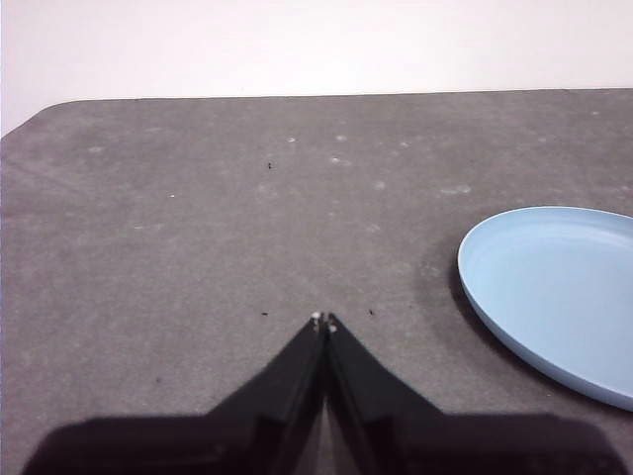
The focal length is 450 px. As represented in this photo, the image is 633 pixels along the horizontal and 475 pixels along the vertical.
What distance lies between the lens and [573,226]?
0.380 meters

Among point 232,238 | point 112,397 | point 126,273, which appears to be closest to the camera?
point 112,397

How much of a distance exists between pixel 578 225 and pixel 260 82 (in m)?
0.533

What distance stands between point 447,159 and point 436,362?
32.2 centimetres

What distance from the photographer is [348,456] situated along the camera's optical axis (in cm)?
9.0

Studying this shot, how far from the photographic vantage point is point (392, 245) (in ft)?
1.257

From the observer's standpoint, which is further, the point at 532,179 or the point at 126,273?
the point at 532,179

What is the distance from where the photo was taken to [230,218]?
1.365 feet

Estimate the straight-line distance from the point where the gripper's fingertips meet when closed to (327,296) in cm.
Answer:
20.4

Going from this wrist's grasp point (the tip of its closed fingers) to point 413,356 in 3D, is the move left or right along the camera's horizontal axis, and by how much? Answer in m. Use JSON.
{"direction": "right", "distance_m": 0.055}

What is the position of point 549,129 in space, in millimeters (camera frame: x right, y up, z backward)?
(312, 151, -625)

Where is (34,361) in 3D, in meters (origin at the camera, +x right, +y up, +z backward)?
(-0.175, -0.074, -0.271)

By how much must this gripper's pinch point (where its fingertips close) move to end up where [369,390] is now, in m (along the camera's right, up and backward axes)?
(0.008, 0.000, 0.037)

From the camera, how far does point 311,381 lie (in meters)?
0.097

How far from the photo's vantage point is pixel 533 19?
2.365 ft

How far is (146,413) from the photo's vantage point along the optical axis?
243mm

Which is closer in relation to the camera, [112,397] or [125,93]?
[112,397]

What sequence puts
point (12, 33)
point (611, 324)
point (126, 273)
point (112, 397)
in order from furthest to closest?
point (12, 33) > point (126, 273) > point (611, 324) > point (112, 397)

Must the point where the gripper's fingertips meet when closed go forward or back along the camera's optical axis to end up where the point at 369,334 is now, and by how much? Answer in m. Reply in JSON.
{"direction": "forward", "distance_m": 0.172}

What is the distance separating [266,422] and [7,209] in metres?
0.464

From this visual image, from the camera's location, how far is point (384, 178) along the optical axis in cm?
49.2

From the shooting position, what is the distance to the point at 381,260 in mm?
365

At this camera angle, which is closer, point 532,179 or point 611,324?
point 611,324

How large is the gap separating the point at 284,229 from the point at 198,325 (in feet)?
0.433

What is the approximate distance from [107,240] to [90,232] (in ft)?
0.080

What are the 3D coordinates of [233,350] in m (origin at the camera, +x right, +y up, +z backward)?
(-0.057, -0.070, -0.282)

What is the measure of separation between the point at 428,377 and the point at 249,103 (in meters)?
0.567
